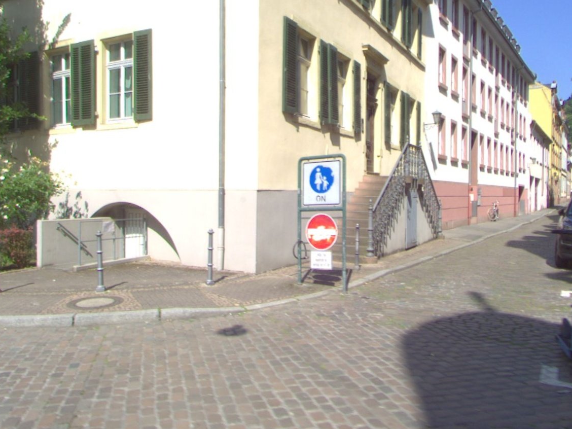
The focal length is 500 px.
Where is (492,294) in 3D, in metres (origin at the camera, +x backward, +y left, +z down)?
(-8.00, -3.33, 1.24)

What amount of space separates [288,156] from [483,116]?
21646 mm

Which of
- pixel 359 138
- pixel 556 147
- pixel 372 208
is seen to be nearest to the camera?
pixel 372 208

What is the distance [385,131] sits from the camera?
15.5 meters

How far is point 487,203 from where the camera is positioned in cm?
2935

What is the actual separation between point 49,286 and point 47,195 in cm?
339

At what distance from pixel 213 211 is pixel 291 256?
1894 mm

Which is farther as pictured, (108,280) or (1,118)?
(1,118)

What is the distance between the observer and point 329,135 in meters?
11.9

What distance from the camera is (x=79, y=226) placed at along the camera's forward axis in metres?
10.9

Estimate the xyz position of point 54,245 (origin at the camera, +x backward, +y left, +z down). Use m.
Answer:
(-10.40, 4.78, 0.61)

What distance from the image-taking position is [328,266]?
839cm

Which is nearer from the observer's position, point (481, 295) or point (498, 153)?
point (481, 295)

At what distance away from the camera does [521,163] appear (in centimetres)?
3970

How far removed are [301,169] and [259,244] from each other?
214 centimetres

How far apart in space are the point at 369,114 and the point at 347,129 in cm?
192

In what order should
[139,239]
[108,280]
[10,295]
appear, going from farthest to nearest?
[139,239] > [108,280] > [10,295]

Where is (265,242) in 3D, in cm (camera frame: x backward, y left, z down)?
(-957, 38, 51)

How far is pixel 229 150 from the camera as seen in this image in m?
9.57

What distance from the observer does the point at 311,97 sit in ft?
37.3

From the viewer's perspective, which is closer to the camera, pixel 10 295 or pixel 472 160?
pixel 10 295

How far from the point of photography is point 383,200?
41.3ft

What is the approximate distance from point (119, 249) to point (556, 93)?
222 ft
